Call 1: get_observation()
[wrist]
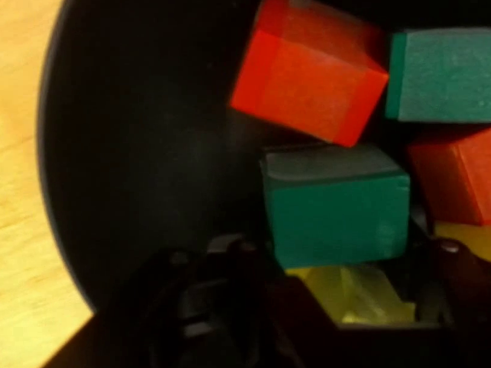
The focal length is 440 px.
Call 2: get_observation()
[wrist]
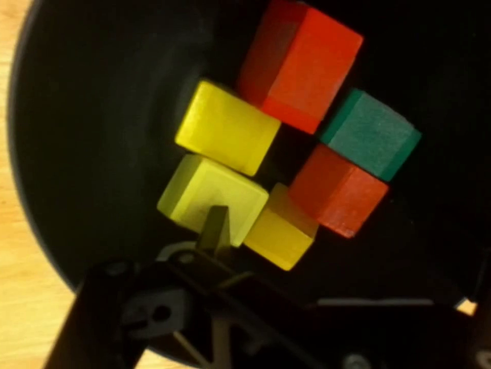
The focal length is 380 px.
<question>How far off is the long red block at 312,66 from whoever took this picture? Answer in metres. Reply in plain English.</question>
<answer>It's 0.13 metres away.</answer>
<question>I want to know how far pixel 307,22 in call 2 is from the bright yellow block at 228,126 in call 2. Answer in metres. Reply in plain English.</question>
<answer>~0.05 metres</answer>
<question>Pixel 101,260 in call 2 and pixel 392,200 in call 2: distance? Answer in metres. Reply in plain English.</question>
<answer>I get 0.12 metres.</answer>
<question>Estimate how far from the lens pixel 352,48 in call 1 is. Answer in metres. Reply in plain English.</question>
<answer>That's 0.13 metres.</answer>
